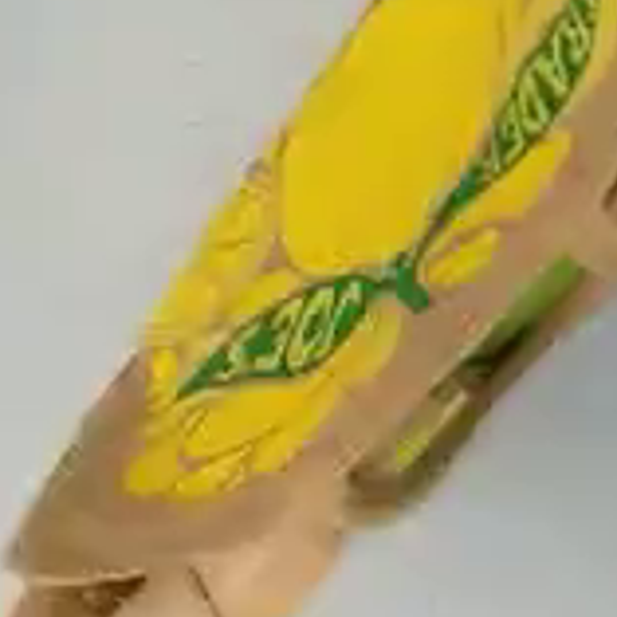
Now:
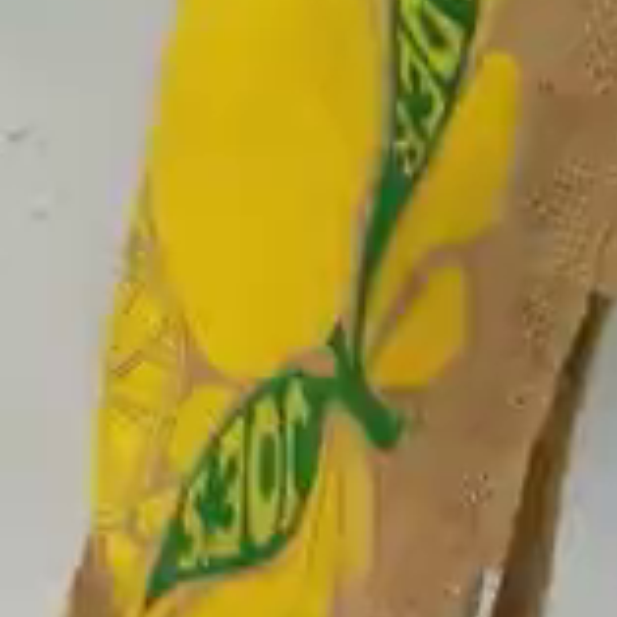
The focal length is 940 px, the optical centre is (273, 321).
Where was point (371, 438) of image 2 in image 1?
[408, 306]
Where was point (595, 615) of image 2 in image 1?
[443, 576]
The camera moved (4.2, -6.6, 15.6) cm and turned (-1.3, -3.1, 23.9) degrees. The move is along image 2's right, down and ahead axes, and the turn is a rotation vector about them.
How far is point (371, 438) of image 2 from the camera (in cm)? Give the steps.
Match in image 1: (408, 306)
Lens distortion: small
Corrected for the turn = (408, 306) rotated by (1.3, 3.1, -23.9) degrees = (437, 221)
Disparity in y = 221 − 438 = -217 px
Pixels from centre = 221 − 321 = -100 px
Depth = (focal length × move down − pixels from centre × move ahead) / disparity = (940 × (-6.6) − (-100) × 15.6) / (-217) = (-6204 − (-1560)) / (-217) = -4644 / (-217) = 21.4 cm
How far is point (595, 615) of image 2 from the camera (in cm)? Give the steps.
Match in image 1: (443, 576)
Lens distortion: small
Corrected for the turn = (443, 576) rotated by (1.3, 3.1, -23.9) degrees = (579, 455)
Disparity in y = 455 − 615 = -160 px
Pixels from centre = 455 − 321 = 134 px
Depth = (focal length × move down − pixels from centre × move ahead) / disparity = (940 × (-6.6) − 134 × 15.6) / (-160) = (-6204 − 2090.4) / (-160) = -8294.4 / (-160) = 51.8 cm
